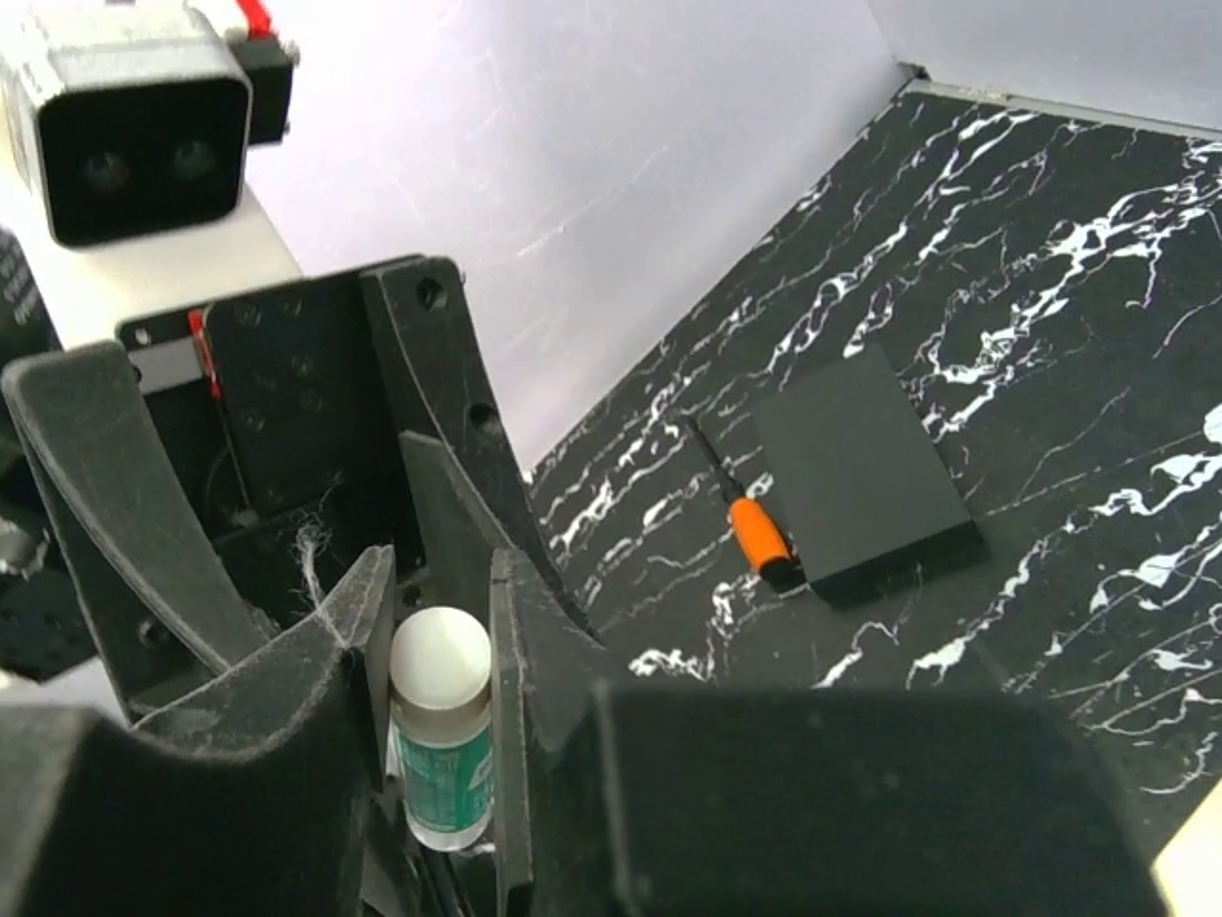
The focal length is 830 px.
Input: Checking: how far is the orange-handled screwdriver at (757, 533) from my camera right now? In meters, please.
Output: Measured from the camera, the orange-handled screwdriver at (757, 533) is 0.558 meters away.
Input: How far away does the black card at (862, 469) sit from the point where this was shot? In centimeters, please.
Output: The camera sees the black card at (862, 469) at a depth of 52.9 centimeters.
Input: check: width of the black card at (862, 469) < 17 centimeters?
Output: Yes.
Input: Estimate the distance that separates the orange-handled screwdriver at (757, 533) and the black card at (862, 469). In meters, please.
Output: The vector from the orange-handled screwdriver at (757, 533) to the black card at (862, 469) has a length of 0.079 meters.
